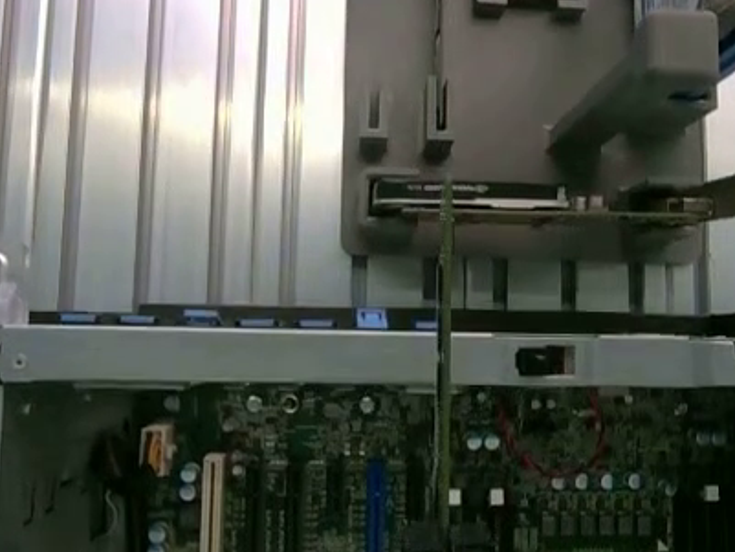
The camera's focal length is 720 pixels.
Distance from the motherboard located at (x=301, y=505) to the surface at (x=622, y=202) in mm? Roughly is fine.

240

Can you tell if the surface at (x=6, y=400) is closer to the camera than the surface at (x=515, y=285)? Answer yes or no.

Yes

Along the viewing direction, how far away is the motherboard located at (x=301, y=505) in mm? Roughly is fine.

373

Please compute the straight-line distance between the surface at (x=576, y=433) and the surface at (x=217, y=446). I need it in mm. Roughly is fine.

189

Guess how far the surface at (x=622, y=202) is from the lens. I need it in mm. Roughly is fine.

400

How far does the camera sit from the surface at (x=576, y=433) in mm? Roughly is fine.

380

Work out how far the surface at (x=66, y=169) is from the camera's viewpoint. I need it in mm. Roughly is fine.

404

